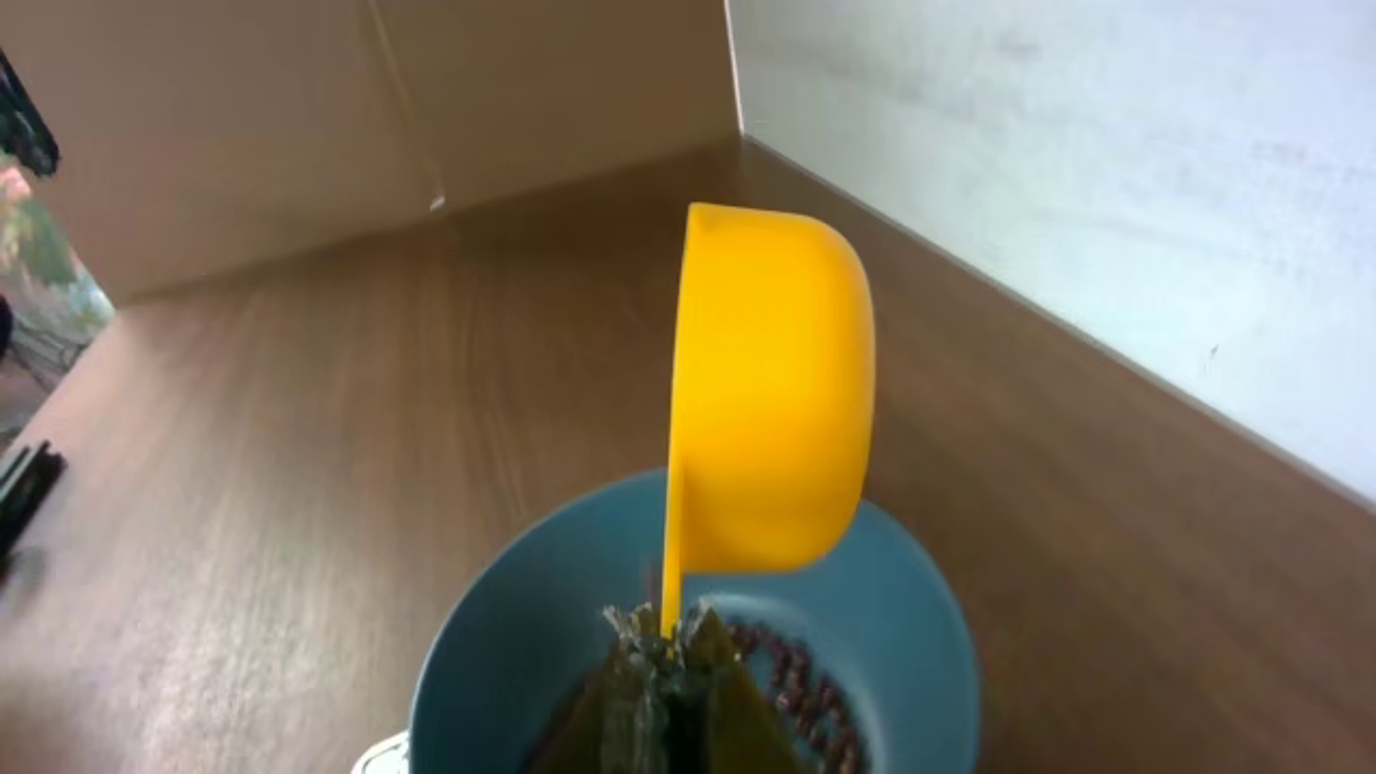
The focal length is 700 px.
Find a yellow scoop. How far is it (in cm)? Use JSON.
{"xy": [770, 418], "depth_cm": 9.5}
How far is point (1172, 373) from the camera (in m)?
0.421
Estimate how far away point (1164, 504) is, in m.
0.355
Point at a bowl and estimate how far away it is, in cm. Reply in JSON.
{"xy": [871, 609], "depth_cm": 24.6}
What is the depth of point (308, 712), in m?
0.331
